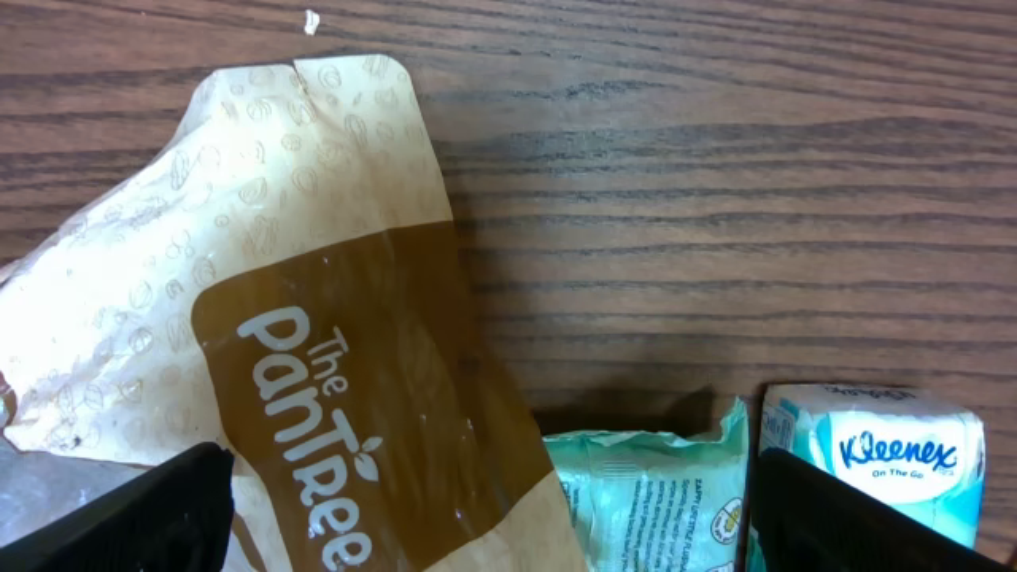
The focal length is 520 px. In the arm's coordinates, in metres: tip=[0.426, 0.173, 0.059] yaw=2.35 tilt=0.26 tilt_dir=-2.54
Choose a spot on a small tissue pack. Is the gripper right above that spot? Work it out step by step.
Small tissue pack: pixel (892, 439)
Spot straight below the gripper: (498, 417)
Error right in the picture ≈ 0.105 m
Error up in the picture ≈ -0.013 m
Picture right, in the arm's axes = (cos(yaw), sin(yaw)) = (cos(2.35), sin(2.35)) = (-0.703, 0.711)
Picture up, in the arm's axes = (-sin(yaw), cos(yaw)) = (-0.711, -0.703)
Move = error right × picture right + error up × picture up = 0.105 × (-0.703, 0.711) + (-0.013) × (-0.711, -0.703) = (-0.065, 0.084) m
Goal = tip + move = (0.426, 0.173) + (-0.065, 0.084) = (0.361, 0.257) m
Distance to move = √((-0.065)² + 0.084²) = 0.106 m
Lined up (within 0.02 m)? 0.106 ≥ 0.02, so no
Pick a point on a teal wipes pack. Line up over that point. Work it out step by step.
Teal wipes pack: pixel (652, 483)
Spot straight below the gripper: (498, 417)
Error right in the picture ≈ 0.038 m
Error up in the picture ≈ -0.021 m
Picture right, in the arm's axes = (cos(yaw), sin(yaw)) = (cos(2.35), sin(2.35)) = (-0.703, 0.711)
Picture up, in the arm's axes = (-sin(yaw), cos(yaw)) = (-0.711, -0.703)
Move = error right × picture right + error up × picture up = 0.038 × (-0.703, 0.711) + (-0.021) × (-0.711, -0.703) = (-0.012, 0.042) m
Goal = tip + move = (0.426, 0.173) + (-0.012, 0.042) = (0.414, 0.215) m
Distance to move = √((-0.012)² + 0.042²) = 0.044 m
Lined up before the move (within 0.02 m)? 0.044 ≥ 0.02, so no
